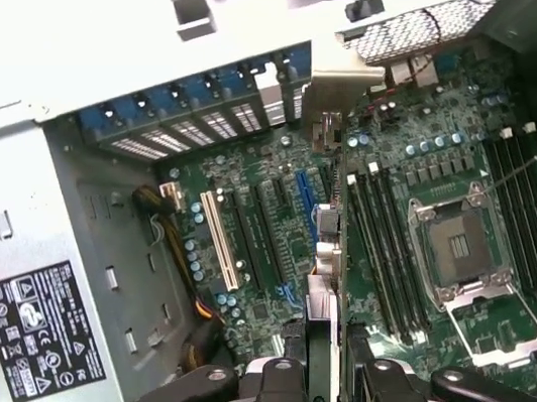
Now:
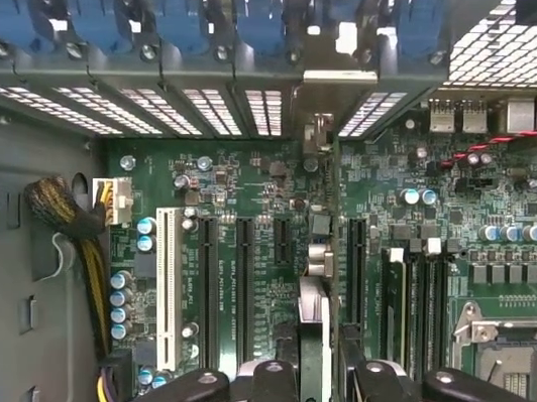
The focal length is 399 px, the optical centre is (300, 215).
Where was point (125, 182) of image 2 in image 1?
[176, 184]
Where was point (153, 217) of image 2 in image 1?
[199, 200]
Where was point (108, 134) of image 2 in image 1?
[159, 158]
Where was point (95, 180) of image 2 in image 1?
[161, 186]
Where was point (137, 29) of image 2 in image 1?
[176, 94]
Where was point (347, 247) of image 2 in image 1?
[323, 185]
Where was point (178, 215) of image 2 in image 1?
[213, 195]
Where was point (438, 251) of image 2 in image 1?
[377, 169]
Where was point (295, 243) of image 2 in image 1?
[290, 192]
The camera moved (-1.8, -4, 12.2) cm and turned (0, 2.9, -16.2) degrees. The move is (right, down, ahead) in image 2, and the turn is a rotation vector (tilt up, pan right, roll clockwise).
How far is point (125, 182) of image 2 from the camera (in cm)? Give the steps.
In image 1: (176, 184)
Lens distortion: small
Without the rotation = (176, 184) rotated by (0, -2.9, 16.2) degrees = (168, 147)
Shift in x = 168 - 125 = 43 px
Pixels from centre = 168 - 300 = -132 px
Depth = (focal length * move right - pixels from centre * move ahead) / shift = (399 * (-1.8) - (-132) * 12.2) / 43 = (-718.2 - (-1610.4)) / 43 = 892.2 / 43 = 20.7 cm
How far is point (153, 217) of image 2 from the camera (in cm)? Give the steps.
In image 1: (199, 200)
Lens distortion: small
Without the rotation = (199, 200) rotated by (0, -2.9, 16.2) degrees = (186, 169)
Shift in y = 169 - 217 = -48 px
Pixels from centre = 169 - 215 = -46 px
Depth = (focal length * move down - pixels from centre * move ahead) / shift = (399 * (-4) - (-46) * 12.2) / (-48) = (-1596 - (-561.2)) / (-48) = -1034.8 / (-48) = 21.6 cm
